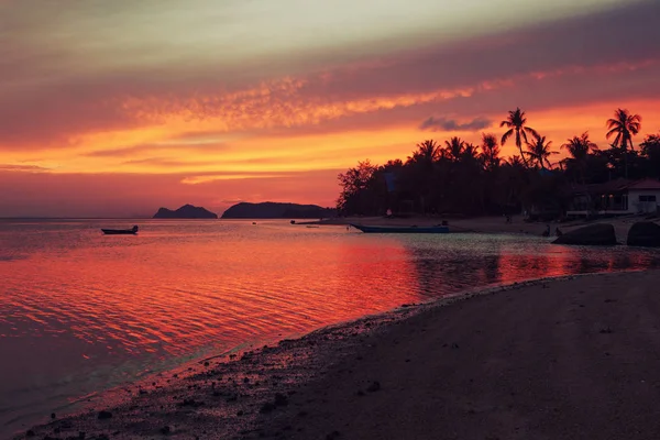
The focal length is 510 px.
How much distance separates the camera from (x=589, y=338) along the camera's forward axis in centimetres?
931

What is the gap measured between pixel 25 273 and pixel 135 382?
27.9 meters

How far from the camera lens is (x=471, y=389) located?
7426 millimetres

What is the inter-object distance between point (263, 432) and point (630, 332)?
707 cm

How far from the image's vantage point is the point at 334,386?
8492 millimetres

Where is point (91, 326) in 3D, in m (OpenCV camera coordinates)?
(-7.57, 3.37, 16.06)

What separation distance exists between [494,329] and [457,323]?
1.29 meters

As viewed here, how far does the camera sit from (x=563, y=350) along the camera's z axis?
873 centimetres

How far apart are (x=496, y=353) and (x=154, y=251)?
165 feet

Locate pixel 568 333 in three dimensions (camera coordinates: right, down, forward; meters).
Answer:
(4.62, 2.21, 9.81)

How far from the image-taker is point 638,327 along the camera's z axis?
32.1 feet

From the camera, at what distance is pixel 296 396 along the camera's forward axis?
8.17 meters

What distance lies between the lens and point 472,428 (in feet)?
20.1

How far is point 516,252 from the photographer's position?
4194 cm

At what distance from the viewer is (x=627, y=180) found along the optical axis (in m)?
75.5

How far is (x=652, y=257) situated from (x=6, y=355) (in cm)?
3737

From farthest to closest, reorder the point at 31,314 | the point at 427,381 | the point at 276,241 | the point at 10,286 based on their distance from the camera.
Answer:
the point at 276,241 > the point at 10,286 > the point at 31,314 > the point at 427,381

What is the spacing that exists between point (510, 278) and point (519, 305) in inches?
471

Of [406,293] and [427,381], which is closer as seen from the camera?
[427,381]

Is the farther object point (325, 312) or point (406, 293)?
point (406, 293)

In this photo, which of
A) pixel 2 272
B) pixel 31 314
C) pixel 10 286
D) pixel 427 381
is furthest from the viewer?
pixel 2 272

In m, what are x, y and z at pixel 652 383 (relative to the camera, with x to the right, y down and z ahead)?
(4.38, 2.21, 6.85)

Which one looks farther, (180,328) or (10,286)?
(10,286)
